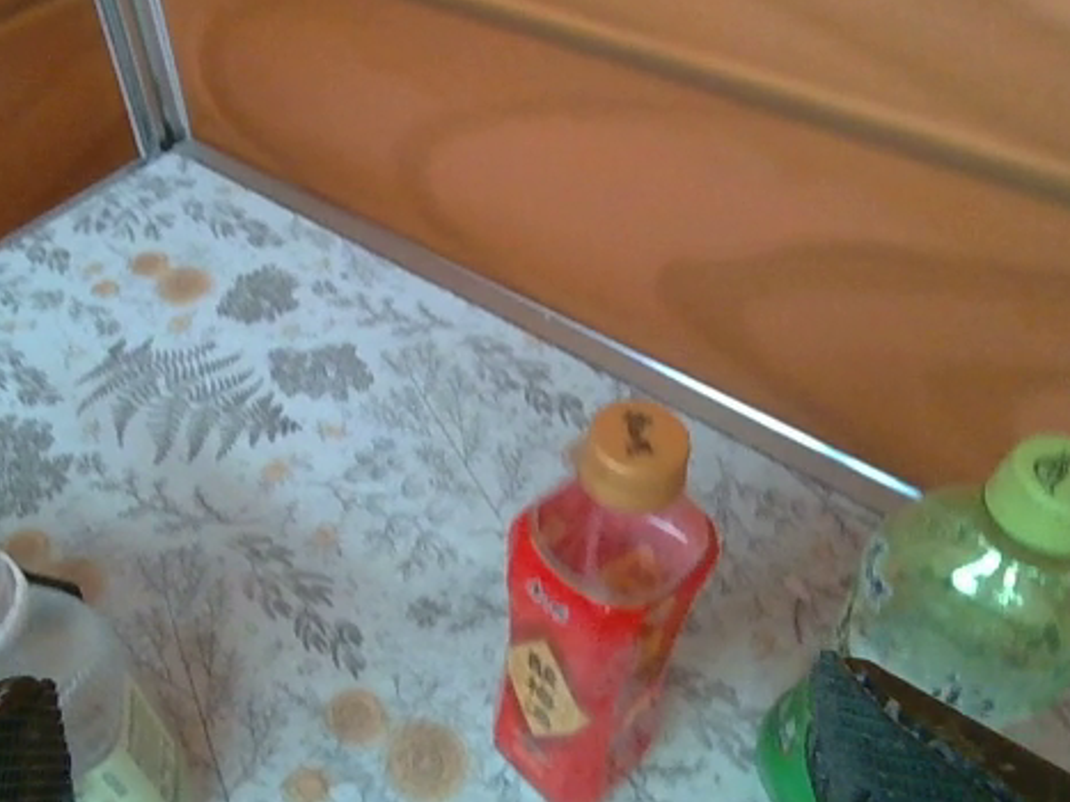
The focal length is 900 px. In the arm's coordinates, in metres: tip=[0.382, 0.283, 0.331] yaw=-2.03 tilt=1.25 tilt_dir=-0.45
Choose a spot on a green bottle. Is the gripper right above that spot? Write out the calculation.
Green bottle: at (963, 610)
Where the gripper would land: below the image
Offset right in the image ≈ 0.157 m
Offset up in the image ≈ 0.099 m
Image right, in the arm's axes = (cos(yaw), sin(yaw)) = (cos(-2.03), sin(-2.03)) = (-0.443, -0.896)
Image up, in the arm's axes = (-sin(yaw), cos(yaw)) = (0.896, -0.443)
Move = offset right * image right + offset up * image up = 0.157 * (-0.443, -0.896) + 0.099 * (0.896, -0.443) = (0.019, -0.185) m
New position = tip + move = (0.382, 0.283) + (0.019, -0.185) = (0.401, 0.098) m
Distance to move = sqrt(0.019^2 + (-0.185)^2) = 0.186 m
Lined up (within 0.02 m)? 0.186 >= 0.02, so no
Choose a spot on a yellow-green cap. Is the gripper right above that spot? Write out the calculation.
Yellow-green cap: at (1050, 491)
Where the gripper would land: below the image
Offset right in the image ≈ 0.164 m
Offset up in the image ≈ 0.106 m
Image right, in the arm's axes = (cos(yaw), sin(yaw)) = (cos(-2.03), sin(-2.03)) = (-0.443, -0.896)
Image up, in the arm's axes = (-sin(yaw), cos(yaw)) = (0.896, -0.443)
Move = offset right * image right + offset up * image up = 0.164 * (-0.443, -0.896) + 0.106 * (0.896, -0.443) = (0.022, -0.194) m
New position = tip + move = (0.382, 0.283) + (0.022, -0.194) = (0.404, 0.089) m
Distance to move = sqrt(0.022^2 + (-0.194)^2) = 0.195 m
Lined up (within 0.02 m)? 0.195 >= 0.02, so no
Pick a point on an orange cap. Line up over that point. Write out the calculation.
Orange cap: at (635, 454)
Where the gripper would land: below the image
Offset right in the image ≈ 0.056 m
Offset up in the image ≈ 0.122 m
Image right, in the arm's axes = (cos(yaw), sin(yaw)) = (cos(-2.03), sin(-2.03)) = (-0.443, -0.896)
Image up, in the arm's axes = (-sin(yaw), cos(yaw)) = (0.896, -0.443)
Move = offset right * image right + offset up * image up = 0.056 * (-0.443, -0.896) + 0.122 * (0.896, -0.443) = (0.085, -0.104) m
New position = tip + move = (0.382, 0.283) + (0.085, -0.104) = (0.467, 0.179) m
Distance to move = sqrt(0.085^2 + (-0.104)^2) = 0.134 m
Lined up already (within 0.02 m)? 0.134 >= 0.02, so no
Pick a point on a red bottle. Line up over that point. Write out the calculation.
Red bottle: at (601, 645)
Where the gripper would land: below the image
Offset right in the image ≈ 0.051 m
Offset up in the image ≈ 0.101 m
Image right, in the arm's axes = (cos(yaw), sin(yaw)) = (cos(-2.03), sin(-2.03)) = (-0.443, -0.896)
Image up, in the arm's axes = (-sin(yaw), cos(yaw)) = (0.896, -0.443)
Move = offset right * image right + offset up * image up = 0.051 * (-0.443, -0.896) + 0.101 * (0.896, -0.443) = (0.068, -0.090) m
New position = tip + move = (0.382, 0.283) + (0.068, -0.090) = (0.450, 0.193) m
Distance to move = sqrt(0.068^2 + (-0.090)^2) = 0.113 m
Lined up already (within 0.02 m)? 0.113 >= 0.02, so no
